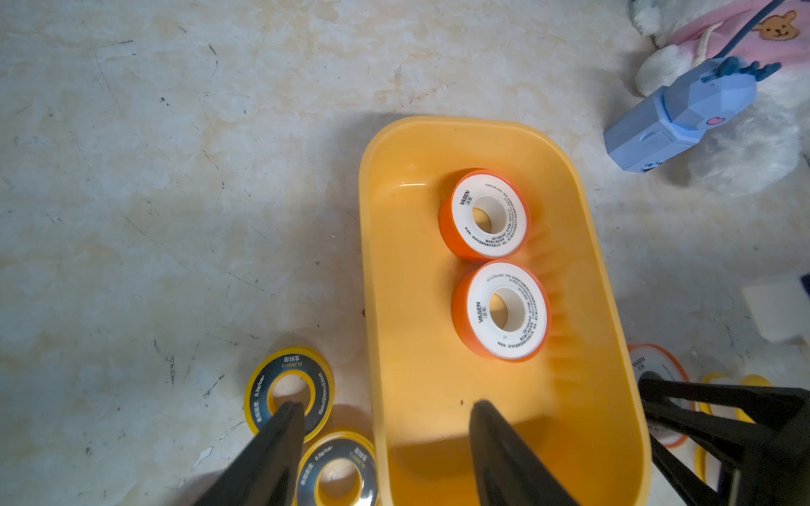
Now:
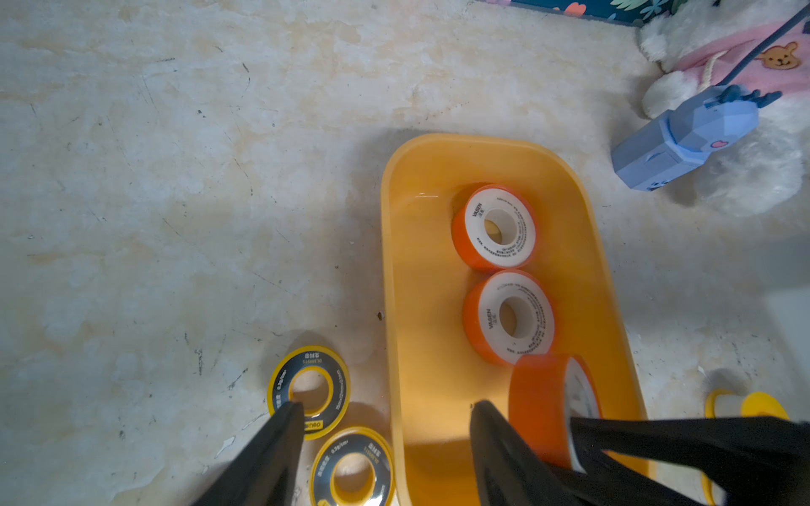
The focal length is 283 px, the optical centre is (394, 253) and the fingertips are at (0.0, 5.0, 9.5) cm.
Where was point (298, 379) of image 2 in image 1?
[279, 384]
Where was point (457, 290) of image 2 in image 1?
[444, 283]
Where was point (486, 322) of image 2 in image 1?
[476, 316]
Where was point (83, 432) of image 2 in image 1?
[45, 451]
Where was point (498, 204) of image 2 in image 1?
[487, 190]
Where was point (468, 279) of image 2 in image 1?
[456, 272]
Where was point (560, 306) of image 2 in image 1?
[552, 296]
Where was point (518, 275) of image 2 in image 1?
[509, 265]
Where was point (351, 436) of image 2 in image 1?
[336, 441]
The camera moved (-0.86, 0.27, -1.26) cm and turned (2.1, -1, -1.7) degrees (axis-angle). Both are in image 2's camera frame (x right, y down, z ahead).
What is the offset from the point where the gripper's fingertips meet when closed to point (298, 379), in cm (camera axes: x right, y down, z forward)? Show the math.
Match in image 1: (279, 384)
Lens distortion: small
Corrected for the turn = (279, 384) rotated by (-2.1, 1, 1.7) degrees = (279, 392)
Disparity in x = 279 - 298 = -19 px
Pixels from centre = 279 - 394 = -115 px
Depth = (focal length × move right - pixels from centre × move ahead) / disparity = (283 × (-0.86) - (-115) × (-1.26)) / (-19) = (-243.38 - 144.9) / (-19) = -388.28 / (-19) = 20.4 cm
Right of the camera ≈ -6.8 cm
Down from the camera ≈ 8.5 cm
Offset = (right, down, depth) - fingertips = (-6.8, 8.5, 20.4) - (0.0, 5.0, 9.5) = (-6.8, 3.5, 10.9) cm
Between the fingers? no
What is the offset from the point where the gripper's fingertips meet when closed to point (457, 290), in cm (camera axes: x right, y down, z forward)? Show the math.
Match in image 1: (444, 283)
Lens distortion: small
Corrected for the turn = (444, 283) rotated by (-2.1, 1, 1.7) degrees = (448, 295)
Disparity in x = 448 - 457 = -9 px, too small to triangulate
Depth ≈ 23.9 cm
Right of the camera ≈ 5.3 cm
Down from the camera ≈ 2.9 cm
Offset = (right, down, depth) - fingertips = (5.3, 2.9, 23.9) - (0.0, 5.0, 9.5) = (5.3, -2.1, 14.4) cm
Between the fingers? no
